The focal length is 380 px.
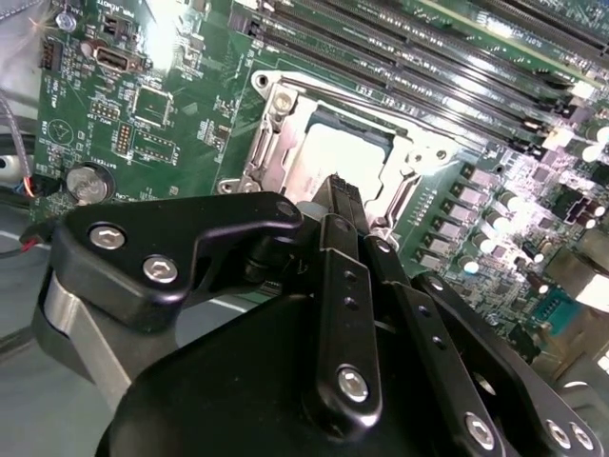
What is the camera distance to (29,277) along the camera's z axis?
180 millimetres

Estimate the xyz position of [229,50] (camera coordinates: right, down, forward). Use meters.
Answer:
(-0.033, -0.078, 0.167)

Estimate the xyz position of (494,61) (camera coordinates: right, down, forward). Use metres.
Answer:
(0.086, -0.074, 0.168)

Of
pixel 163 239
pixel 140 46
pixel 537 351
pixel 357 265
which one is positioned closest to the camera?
pixel 163 239

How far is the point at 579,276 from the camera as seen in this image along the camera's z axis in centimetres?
19.2

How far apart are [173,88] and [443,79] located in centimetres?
12.4

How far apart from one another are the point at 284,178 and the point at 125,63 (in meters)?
0.085

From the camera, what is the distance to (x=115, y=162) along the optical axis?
0.189 m

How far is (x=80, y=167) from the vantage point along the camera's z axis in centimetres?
18.4

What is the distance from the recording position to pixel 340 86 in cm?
17.2

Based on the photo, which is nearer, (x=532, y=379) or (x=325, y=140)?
(x=532, y=379)

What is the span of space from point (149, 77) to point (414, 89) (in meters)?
0.122

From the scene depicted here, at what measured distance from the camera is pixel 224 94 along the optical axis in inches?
6.91

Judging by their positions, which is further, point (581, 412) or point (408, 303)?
point (581, 412)

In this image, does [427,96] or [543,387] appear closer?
[543,387]

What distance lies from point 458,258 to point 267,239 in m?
0.144

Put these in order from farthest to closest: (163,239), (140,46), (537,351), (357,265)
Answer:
(537,351) → (140,46) → (357,265) → (163,239)

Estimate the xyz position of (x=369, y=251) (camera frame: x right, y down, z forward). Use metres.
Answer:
(0.021, 0.008, 0.121)

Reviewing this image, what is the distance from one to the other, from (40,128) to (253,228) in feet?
0.488

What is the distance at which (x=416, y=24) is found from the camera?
0.162m

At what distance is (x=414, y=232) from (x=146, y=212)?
15.4cm

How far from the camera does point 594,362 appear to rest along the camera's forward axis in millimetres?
197

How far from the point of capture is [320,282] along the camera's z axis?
89 mm
